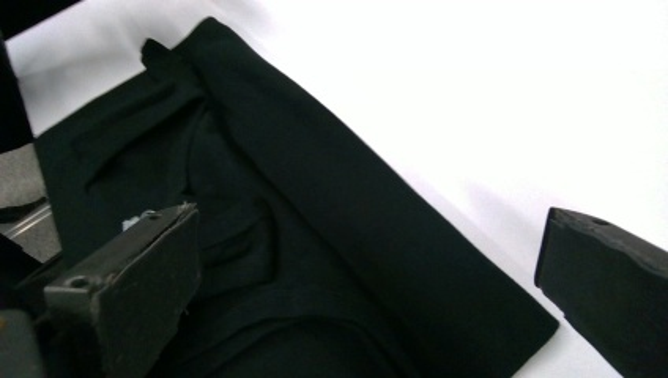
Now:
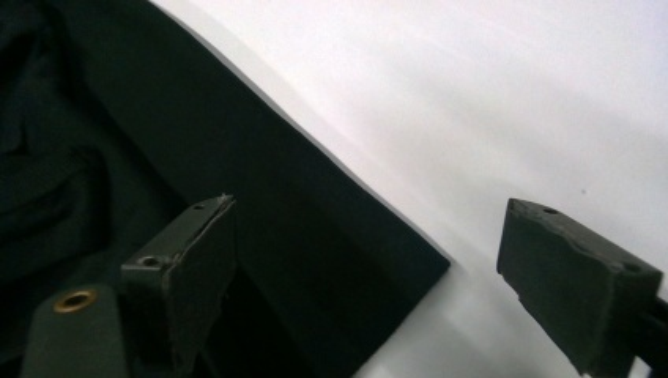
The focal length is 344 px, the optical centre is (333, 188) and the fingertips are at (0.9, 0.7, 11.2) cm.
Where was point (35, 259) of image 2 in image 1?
[223, 282]
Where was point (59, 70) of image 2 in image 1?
[218, 127]
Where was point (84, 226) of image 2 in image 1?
[266, 261]
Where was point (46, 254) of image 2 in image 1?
[233, 280]
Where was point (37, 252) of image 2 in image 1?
[225, 278]
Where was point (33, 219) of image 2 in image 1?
[229, 252]
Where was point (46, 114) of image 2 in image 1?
[213, 161]
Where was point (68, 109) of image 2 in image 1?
[235, 162]
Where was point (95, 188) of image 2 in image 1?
[272, 232]
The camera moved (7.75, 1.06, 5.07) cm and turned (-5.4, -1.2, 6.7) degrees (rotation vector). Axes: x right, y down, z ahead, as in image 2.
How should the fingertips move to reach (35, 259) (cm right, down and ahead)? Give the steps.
In image 1: (223, 282)
Lens distortion: small
Corrected for the turn = (223, 282) rotated by (5.4, 1.2, -6.7) degrees = (243, 259)
Parallax in x = 243 - 35 = 208 px
Pixels from centre = 243 - 333 = -90 px
Depth = (focal length * move right - pixels from centre * move ahead) / parallax = (344 * 7.75 - (-90) * 5.07) / 208 = (2666 - (-456.3)) / 208 = 3122.3 / 208 = 15.0 cm
Right of the camera ~ -13.2 cm
Down from the camera ~ 3.1 cm
From the fingertips = (right, down, depth) - fingertips = (-13.2, 3.1, 15.0) - (0.9, 0.7, 11.2) = (-14.1, 2.4, 3.8) cm
If I closed now, would that point be between the fingertips? no
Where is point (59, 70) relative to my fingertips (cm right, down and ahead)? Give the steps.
In image 1: (218, 127)
Lens distortion: small
Corrected for the turn = (218, 127) rotated by (5.4, 1.2, -6.7) degrees = (215, 107)
Parallax in x = 215 - 59 = 156 px
Pixels from centre = 215 - 333 = -118 px
Depth = (focal length * move right - pixels from centre * move ahead) / parallax = (344 * 7.75 - (-118) * 5.07) / 156 = (2666 - (-598.26)) / 156 = 3264.26 / 156 = 20.9 cm
Right of the camera ~ -16.9 cm
Down from the camera ~ -7.3 cm
From the fingertips = (right, down, depth) - fingertips = (-16.9, -7.3, 20.9) - (0.9, 0.7, 11.2) = (-17.8, -8.0, 9.7) cm
If I closed now, would that point be between the fingertips? no
